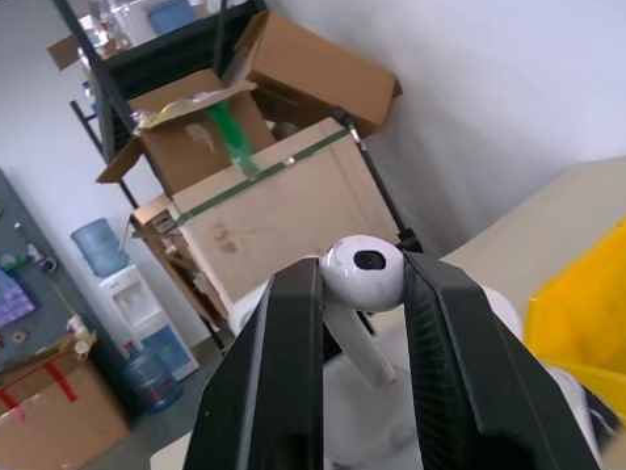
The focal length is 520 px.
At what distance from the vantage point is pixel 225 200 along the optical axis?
3.442ft

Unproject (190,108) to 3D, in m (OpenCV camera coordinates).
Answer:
(-0.226, -0.234, 0.975)

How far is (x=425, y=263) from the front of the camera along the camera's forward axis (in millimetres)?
98

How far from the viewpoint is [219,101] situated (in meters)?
1.02

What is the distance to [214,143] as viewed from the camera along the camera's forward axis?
3.405ft

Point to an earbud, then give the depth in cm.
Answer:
[361,272], 9.7 cm

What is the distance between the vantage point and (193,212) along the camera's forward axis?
1.03 metres

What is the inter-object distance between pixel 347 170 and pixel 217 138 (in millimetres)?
283

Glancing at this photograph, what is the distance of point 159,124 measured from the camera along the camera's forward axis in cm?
98.4

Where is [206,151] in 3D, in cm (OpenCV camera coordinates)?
(-20.9, -16.4, 103.5)

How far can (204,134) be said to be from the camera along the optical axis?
1030 millimetres

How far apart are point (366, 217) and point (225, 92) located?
40.1 cm

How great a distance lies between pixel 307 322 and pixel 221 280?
1.01 m

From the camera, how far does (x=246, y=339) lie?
0.233 feet

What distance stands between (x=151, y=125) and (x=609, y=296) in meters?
0.82
